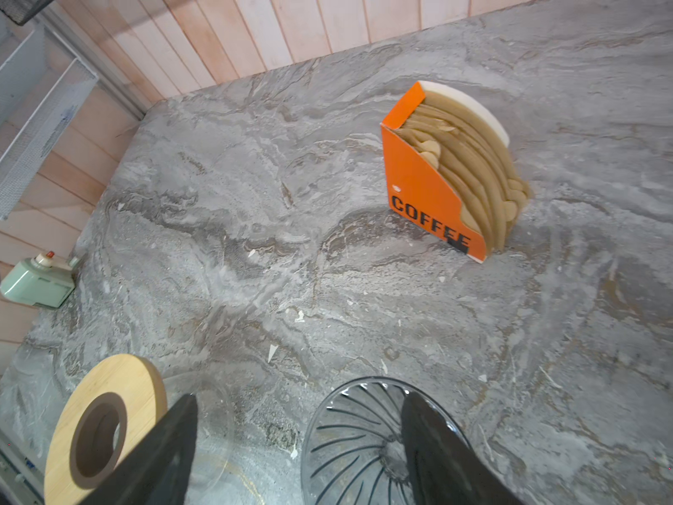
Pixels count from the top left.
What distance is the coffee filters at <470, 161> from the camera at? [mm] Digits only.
249
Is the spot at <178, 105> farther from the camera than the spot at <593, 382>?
Yep
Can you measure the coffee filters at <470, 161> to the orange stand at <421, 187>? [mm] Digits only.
41
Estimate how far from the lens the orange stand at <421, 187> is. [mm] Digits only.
266
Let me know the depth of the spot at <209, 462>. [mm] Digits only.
289
